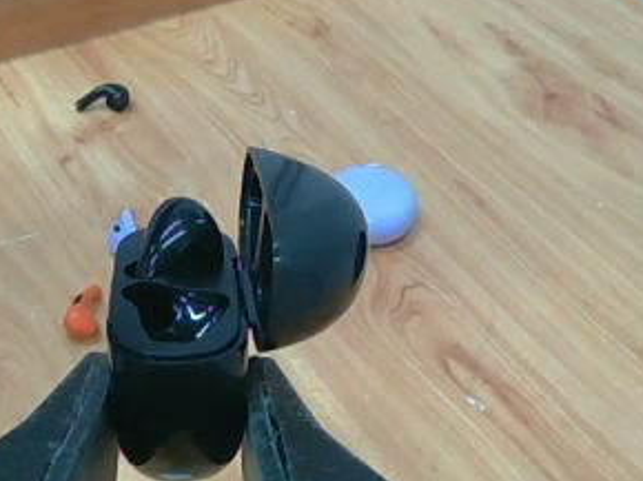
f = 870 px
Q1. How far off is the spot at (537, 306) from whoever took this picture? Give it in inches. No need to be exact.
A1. Around 17 in

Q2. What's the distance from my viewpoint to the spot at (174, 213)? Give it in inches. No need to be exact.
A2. Around 5 in

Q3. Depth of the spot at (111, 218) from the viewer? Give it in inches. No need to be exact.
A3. Around 18 in

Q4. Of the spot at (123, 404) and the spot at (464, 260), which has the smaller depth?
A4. The spot at (123, 404)

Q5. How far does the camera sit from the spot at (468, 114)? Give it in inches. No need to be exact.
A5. Around 21 in

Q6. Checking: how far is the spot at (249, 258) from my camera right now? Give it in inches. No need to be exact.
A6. Around 5 in

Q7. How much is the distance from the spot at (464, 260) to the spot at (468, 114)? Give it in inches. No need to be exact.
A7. Around 5 in

